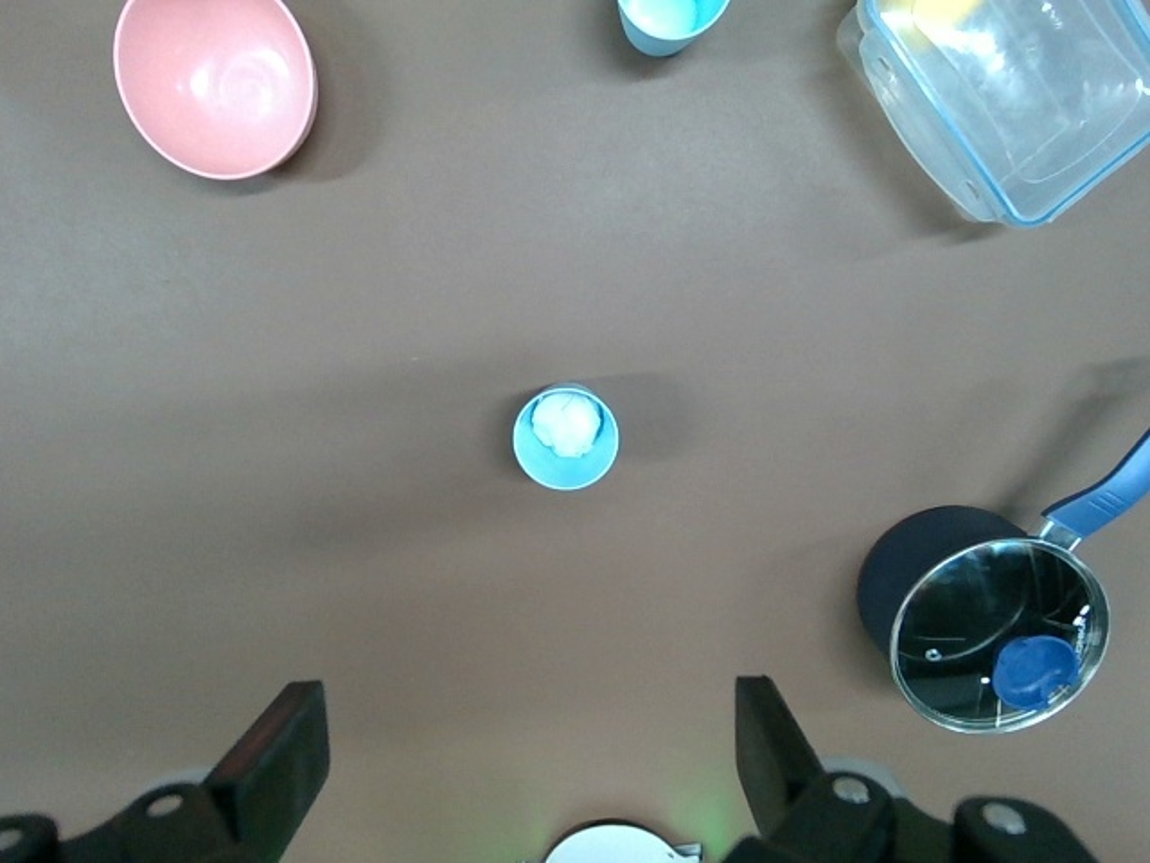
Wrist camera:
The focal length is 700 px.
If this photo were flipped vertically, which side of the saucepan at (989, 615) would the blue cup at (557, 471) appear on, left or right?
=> Left
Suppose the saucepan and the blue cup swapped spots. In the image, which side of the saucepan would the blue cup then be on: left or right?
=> Right
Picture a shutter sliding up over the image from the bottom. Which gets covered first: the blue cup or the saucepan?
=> The saucepan
